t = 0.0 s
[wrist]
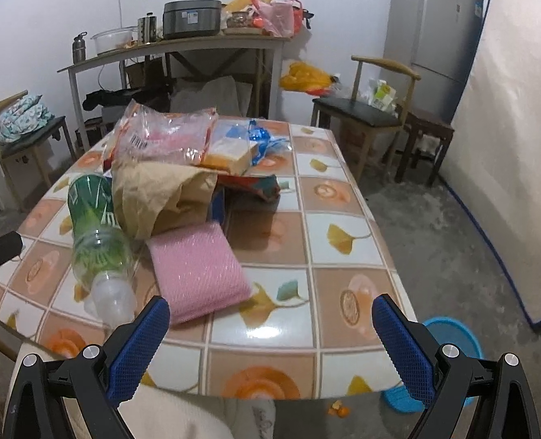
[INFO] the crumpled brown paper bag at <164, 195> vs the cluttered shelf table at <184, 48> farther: cluttered shelf table
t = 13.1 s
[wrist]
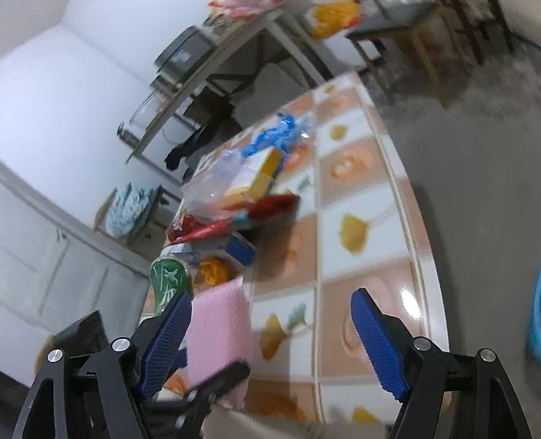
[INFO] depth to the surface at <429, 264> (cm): 18
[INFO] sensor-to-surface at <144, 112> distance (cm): 126
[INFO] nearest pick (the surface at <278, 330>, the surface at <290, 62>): surface at <278, 330>
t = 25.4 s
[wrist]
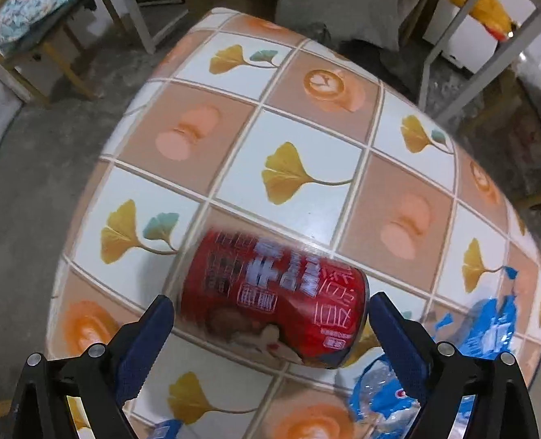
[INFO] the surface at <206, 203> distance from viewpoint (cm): 19
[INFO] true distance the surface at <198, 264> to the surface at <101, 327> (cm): 13
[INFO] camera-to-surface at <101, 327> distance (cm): 16
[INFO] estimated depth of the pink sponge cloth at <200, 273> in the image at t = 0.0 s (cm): 22
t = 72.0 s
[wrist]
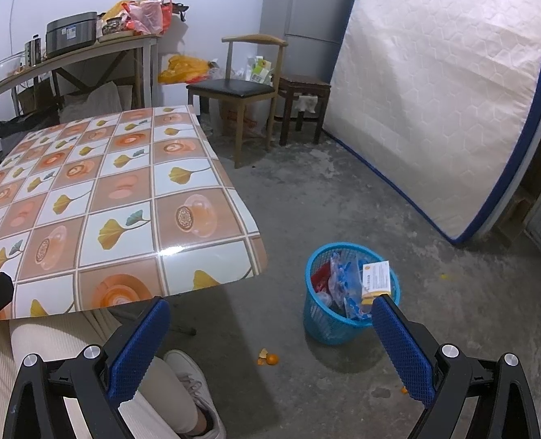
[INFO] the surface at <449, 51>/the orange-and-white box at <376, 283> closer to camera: orange-and-white box at <376, 283>
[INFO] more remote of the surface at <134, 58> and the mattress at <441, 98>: surface at <134, 58>
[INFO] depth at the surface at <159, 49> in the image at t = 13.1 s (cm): 199
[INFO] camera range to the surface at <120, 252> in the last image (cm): 24
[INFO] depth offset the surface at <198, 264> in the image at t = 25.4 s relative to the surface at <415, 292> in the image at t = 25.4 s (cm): -6
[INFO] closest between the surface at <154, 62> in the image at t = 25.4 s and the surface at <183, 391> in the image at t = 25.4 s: surface at <183, 391> in the image at t = 25.4 s
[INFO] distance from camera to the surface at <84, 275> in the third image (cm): 17
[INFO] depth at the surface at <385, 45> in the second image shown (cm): 105
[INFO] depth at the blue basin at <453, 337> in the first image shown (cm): 49
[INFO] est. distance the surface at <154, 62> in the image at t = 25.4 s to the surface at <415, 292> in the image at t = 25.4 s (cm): 113
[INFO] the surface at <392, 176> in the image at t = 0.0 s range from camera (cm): 144
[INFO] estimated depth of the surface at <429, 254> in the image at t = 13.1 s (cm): 18
